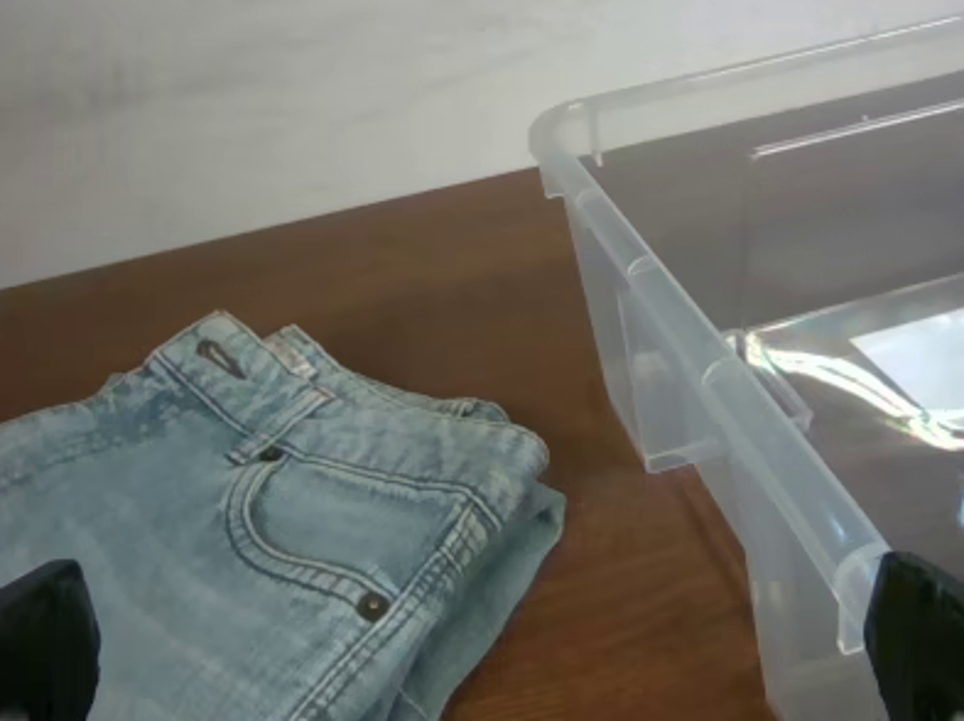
(1) Seen through the front of a slide of this image, which side holds the blue jeans seen at column 302, row 513, left or right?
Solution: left
(2) With sorted(objs, key=lambda o: -o.x), would the container seen at column 918, row 226 appear before or after a detection at the image's centre column?
Solution: before
